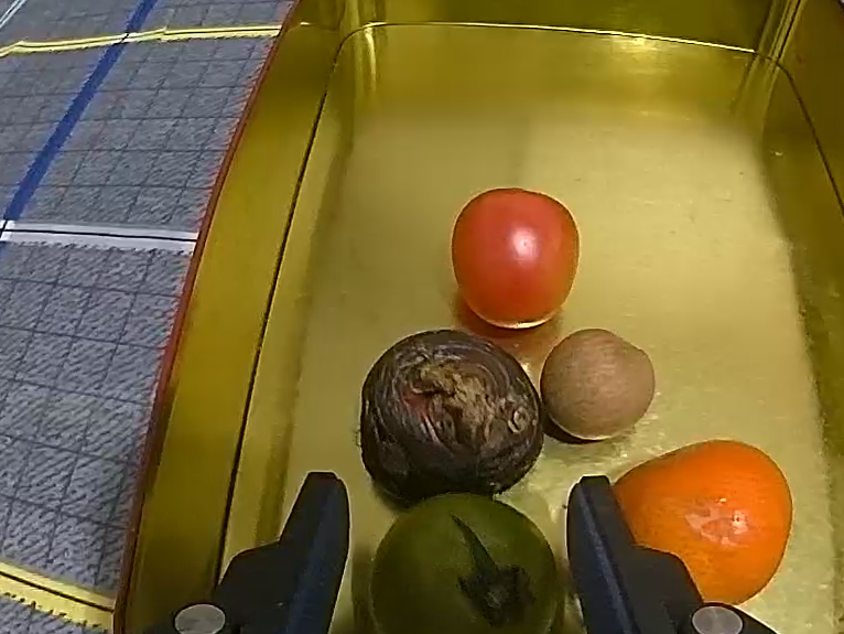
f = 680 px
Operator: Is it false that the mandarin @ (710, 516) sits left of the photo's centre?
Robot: Yes.
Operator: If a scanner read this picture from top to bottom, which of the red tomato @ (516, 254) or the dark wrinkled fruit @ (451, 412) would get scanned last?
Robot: The dark wrinkled fruit.
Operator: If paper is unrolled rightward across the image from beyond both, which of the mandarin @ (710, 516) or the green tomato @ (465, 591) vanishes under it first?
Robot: The green tomato.
